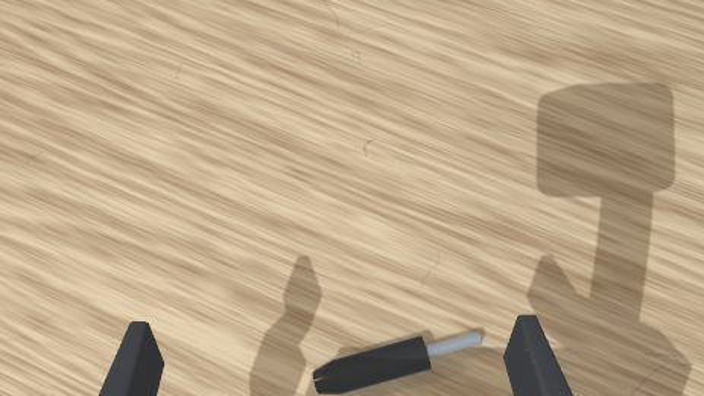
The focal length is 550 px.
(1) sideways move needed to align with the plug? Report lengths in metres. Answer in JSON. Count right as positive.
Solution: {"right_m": 0.016}
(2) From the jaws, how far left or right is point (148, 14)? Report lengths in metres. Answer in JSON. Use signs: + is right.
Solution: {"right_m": -0.068}
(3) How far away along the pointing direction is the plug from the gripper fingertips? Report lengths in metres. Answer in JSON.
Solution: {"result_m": 0.024}
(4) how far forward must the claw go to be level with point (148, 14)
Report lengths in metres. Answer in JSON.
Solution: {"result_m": 0.134}
